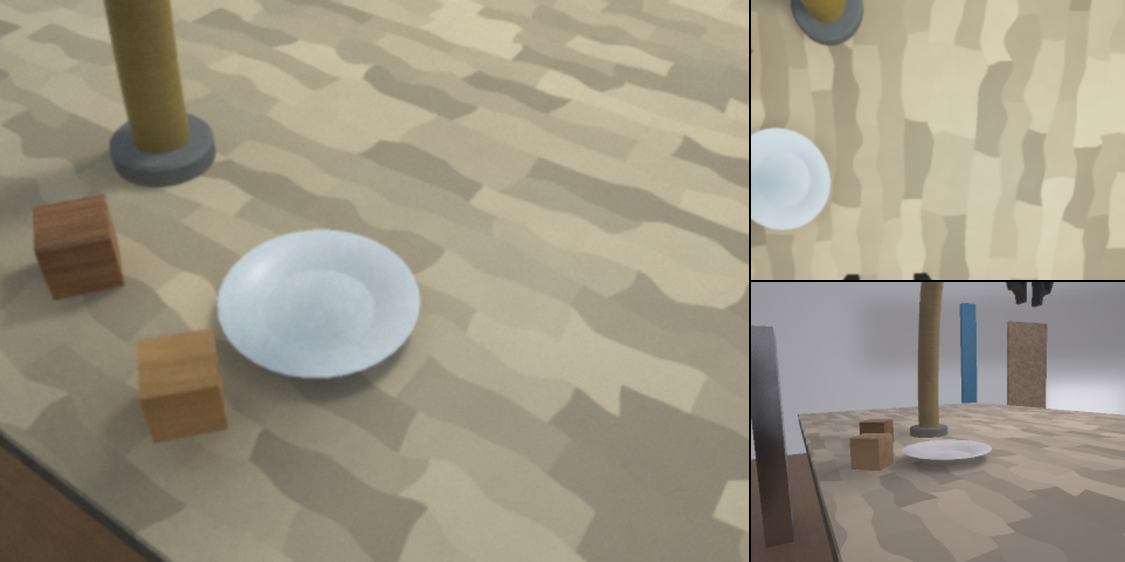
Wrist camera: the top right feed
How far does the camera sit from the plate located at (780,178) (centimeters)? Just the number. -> 33.6
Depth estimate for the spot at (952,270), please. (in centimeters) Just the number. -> 38.9
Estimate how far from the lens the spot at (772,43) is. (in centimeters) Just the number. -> 34.0
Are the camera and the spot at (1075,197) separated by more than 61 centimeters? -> No.
